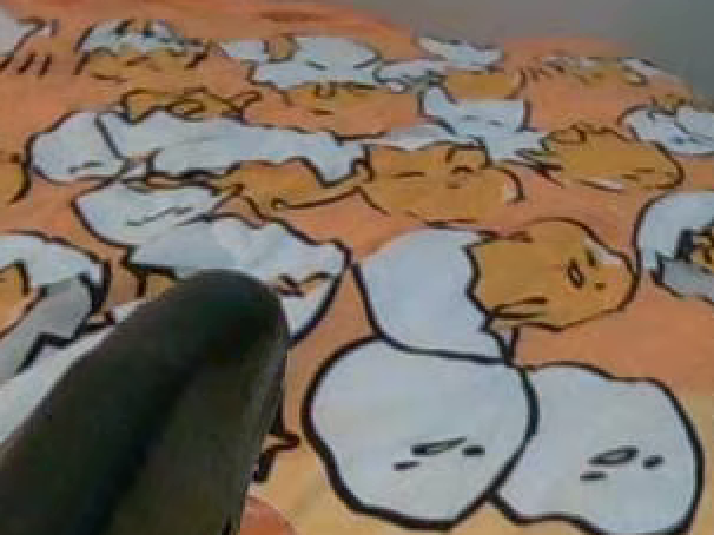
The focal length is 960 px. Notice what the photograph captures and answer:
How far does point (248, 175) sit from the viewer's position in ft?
2.397

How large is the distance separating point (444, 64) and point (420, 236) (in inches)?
18.82

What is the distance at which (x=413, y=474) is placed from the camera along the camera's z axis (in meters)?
0.425

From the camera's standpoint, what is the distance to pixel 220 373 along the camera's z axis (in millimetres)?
86

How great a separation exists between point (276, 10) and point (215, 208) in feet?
1.841

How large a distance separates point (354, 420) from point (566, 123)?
20.42 inches

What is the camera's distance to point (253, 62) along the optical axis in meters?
1.001

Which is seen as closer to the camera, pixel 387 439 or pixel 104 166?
pixel 387 439

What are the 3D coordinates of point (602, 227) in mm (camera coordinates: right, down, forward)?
(176, -28, 678)

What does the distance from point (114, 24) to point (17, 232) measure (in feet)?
1.583

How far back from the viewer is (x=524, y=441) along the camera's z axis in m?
0.445

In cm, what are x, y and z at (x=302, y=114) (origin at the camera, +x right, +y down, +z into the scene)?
(-4.7, -13.8, 88.5)

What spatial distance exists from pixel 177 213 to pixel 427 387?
0.254m

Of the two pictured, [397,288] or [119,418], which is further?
[397,288]

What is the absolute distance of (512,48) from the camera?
1.153 meters

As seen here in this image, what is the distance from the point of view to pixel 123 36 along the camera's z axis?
1.019 metres

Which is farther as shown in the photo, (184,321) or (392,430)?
(392,430)

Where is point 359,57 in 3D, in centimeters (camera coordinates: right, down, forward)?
(0.4, -22.6, 104.6)

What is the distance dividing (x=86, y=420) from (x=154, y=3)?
1130mm

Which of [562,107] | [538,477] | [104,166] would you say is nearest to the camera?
[538,477]

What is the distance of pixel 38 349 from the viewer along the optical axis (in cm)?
50.0

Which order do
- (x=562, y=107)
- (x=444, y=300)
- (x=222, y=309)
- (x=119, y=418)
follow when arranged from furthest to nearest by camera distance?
(x=562, y=107) > (x=444, y=300) > (x=222, y=309) > (x=119, y=418)

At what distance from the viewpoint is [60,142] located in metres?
0.779
